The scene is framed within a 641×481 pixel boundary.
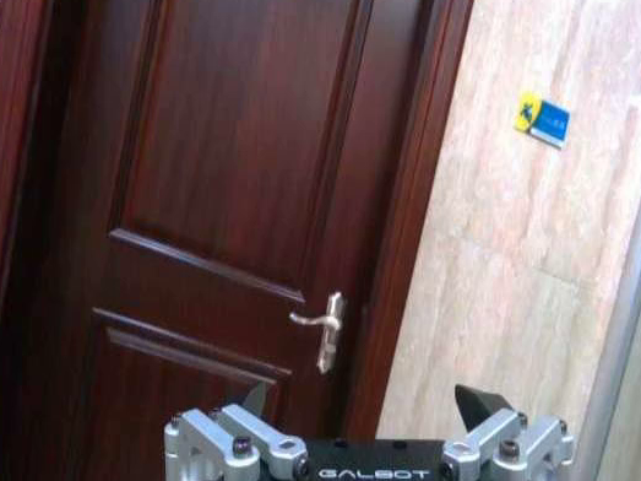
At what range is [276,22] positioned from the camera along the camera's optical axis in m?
0.872

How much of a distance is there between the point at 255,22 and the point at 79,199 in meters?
0.455

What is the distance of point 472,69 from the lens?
82.2 centimetres

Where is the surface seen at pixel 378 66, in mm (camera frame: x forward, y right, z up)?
(893, 129, 290)

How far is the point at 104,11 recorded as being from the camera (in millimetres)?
828

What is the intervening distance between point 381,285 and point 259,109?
1.262 feet

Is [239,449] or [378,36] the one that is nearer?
[239,449]

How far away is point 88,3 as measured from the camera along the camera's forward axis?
81.9cm

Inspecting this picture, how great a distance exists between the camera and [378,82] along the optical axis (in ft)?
2.933

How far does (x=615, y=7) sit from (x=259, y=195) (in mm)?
838

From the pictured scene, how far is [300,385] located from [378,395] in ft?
0.612

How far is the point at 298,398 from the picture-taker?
88.9cm

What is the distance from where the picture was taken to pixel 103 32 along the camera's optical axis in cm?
83.0

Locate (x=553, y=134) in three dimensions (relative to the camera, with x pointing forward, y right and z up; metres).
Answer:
(0.842, 0.505, 0.173)

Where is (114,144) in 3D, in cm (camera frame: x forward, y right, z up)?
(84.1, -42.0, 14.7)

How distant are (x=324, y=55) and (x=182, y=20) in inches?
11.77

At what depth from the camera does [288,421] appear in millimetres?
887

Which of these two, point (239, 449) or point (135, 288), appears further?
point (135, 288)

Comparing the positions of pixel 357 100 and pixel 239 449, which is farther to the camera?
pixel 357 100

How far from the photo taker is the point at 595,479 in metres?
0.813

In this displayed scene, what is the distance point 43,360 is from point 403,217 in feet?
2.517
